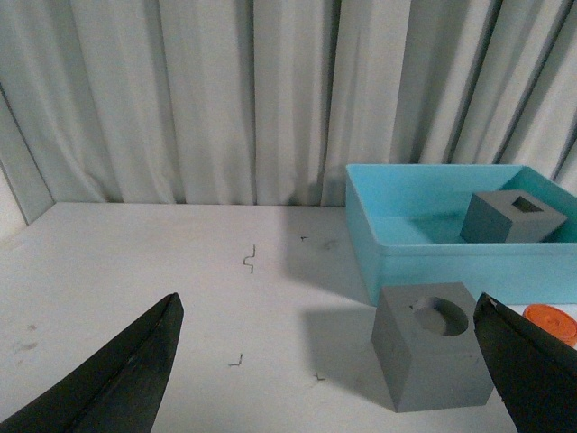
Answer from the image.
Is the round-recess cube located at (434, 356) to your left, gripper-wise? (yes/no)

no

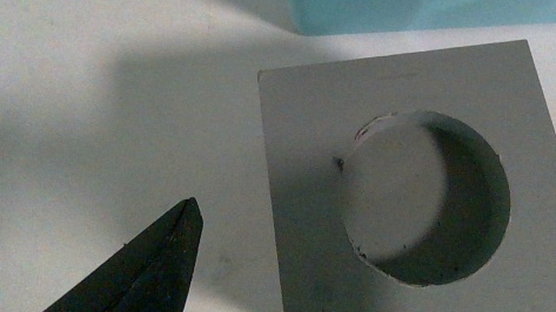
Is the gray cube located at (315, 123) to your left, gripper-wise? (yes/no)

yes

